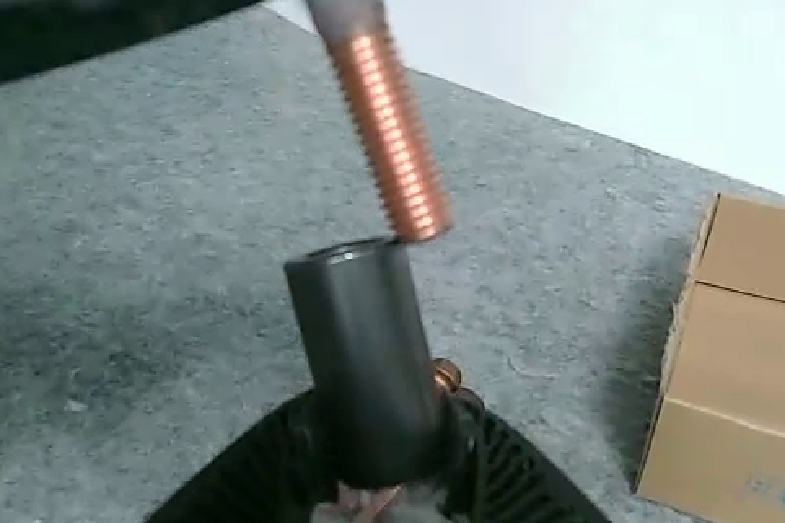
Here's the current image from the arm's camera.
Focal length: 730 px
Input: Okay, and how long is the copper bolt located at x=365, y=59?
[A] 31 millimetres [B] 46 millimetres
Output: A
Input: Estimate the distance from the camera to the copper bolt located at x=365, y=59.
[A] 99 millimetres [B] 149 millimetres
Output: A
